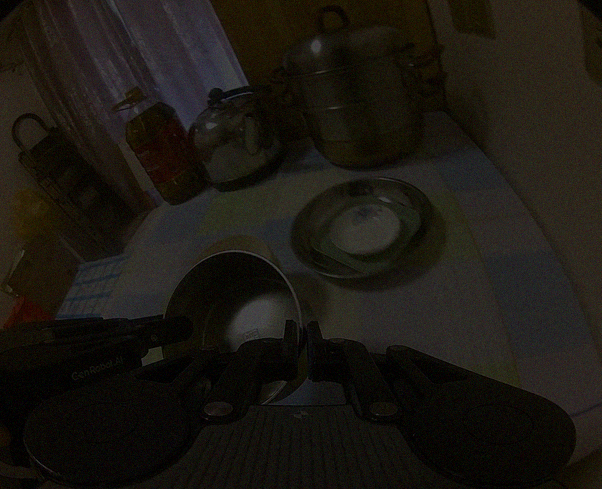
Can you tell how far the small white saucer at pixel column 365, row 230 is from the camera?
approximately 17 in
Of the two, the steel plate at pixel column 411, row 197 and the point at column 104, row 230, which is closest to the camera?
the steel plate at pixel column 411, row 197
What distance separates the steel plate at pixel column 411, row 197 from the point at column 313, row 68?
approximately 11 in
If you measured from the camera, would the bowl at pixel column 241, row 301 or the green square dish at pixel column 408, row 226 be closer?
the bowl
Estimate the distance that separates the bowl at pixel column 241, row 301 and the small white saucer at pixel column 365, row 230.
approximately 11 in
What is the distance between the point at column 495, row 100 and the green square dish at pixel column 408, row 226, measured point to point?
approximately 12 in
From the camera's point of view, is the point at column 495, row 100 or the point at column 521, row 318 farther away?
the point at column 495, row 100
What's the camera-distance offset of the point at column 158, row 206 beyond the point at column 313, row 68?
approximately 55 in
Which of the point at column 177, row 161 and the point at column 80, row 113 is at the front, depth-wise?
the point at column 177, row 161
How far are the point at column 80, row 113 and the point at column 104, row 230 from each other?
approximately 41 in
